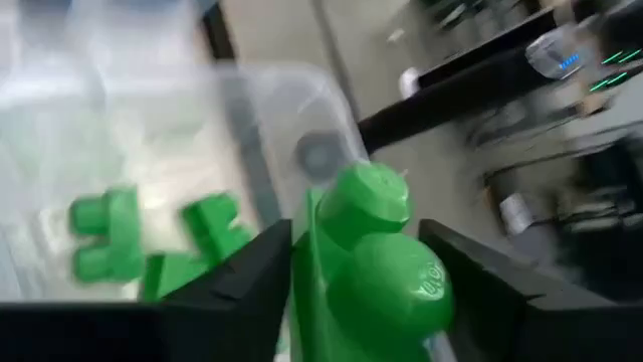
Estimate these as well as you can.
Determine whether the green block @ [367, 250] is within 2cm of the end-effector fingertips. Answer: no
